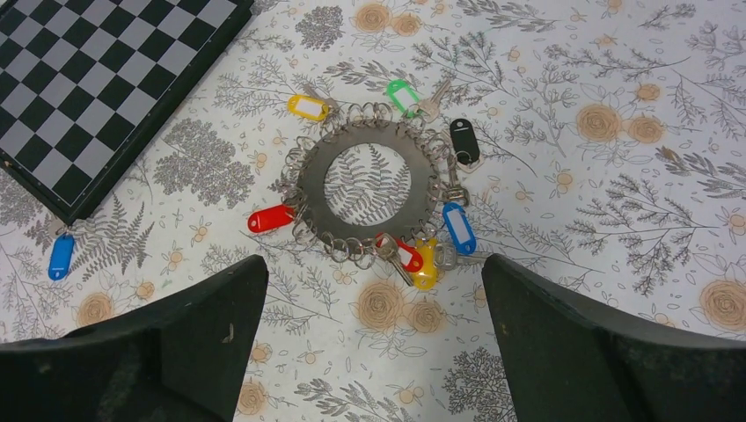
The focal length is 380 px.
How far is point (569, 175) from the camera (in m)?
0.35
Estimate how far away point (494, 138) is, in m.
0.37
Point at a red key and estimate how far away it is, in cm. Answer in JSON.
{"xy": [273, 217], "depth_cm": 37.5}
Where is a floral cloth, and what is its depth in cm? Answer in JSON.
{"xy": [596, 91], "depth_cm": 36.3}
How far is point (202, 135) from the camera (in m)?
0.42
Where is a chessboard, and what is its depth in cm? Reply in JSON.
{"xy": [107, 61], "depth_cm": 44.0}
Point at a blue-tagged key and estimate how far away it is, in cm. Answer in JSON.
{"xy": [454, 214], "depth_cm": 34.0}
